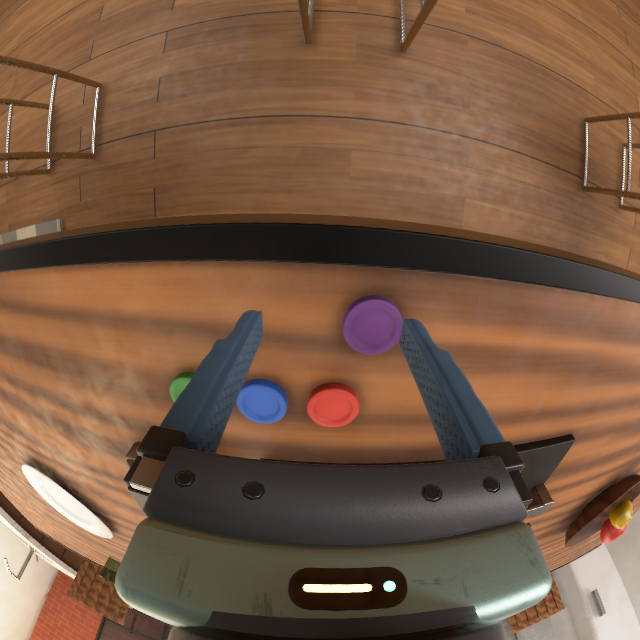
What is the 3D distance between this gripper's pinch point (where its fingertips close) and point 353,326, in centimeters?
2.6

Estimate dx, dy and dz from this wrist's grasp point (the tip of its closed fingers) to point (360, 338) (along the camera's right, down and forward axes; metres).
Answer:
(0.020, 0.008, 0.026)

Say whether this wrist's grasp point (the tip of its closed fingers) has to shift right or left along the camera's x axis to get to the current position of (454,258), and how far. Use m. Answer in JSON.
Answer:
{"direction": "right", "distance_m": 0.080}

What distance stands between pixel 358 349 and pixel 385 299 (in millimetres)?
38

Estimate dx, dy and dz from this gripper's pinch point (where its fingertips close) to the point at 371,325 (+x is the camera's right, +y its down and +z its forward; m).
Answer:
(0.026, -0.001, 0.021)

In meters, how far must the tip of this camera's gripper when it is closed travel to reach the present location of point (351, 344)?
0.031

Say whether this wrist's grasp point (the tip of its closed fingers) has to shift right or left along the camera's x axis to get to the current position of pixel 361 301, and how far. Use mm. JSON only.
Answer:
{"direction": "right", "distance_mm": 19}

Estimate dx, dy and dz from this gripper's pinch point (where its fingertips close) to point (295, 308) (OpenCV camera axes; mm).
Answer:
(-24, -12, 28)

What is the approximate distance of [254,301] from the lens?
0.194 metres

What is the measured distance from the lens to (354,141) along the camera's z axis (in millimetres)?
883

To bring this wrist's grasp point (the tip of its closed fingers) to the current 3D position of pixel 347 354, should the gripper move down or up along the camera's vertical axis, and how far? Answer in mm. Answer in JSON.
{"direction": "down", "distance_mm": 20}

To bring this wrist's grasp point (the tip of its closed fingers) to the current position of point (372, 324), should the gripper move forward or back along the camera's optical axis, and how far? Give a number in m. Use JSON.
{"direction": "forward", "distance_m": 0.021}

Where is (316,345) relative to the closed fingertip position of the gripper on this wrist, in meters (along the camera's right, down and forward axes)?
(-0.010, 0.014, 0.039)

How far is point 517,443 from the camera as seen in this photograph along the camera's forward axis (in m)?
0.255

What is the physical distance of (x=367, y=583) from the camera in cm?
3.3

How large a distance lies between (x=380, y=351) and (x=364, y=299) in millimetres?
38

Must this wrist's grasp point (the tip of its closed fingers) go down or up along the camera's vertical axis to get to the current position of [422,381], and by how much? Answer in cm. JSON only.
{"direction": "down", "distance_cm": 2.3}

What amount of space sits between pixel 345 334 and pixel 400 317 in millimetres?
38

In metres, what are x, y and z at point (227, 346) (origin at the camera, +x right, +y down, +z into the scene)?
(-0.040, 0.012, 0.124)

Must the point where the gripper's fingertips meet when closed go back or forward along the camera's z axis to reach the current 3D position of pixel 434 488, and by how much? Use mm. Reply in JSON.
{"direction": "back", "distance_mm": 116}
